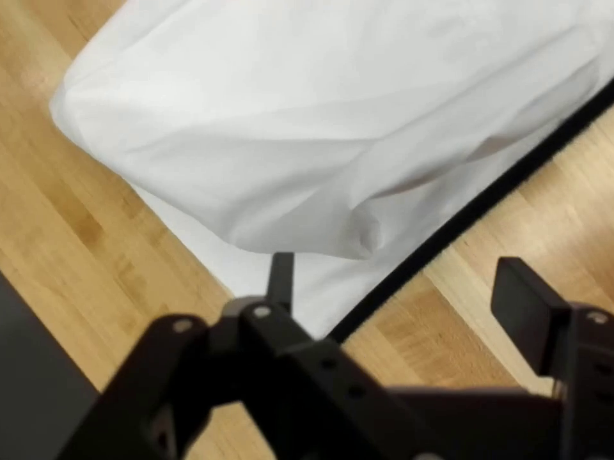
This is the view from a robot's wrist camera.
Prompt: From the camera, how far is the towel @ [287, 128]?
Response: It's 32.1 cm away.

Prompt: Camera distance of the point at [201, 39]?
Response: About 32.3 cm.

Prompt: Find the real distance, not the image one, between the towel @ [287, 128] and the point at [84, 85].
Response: It's about 15.3 cm.

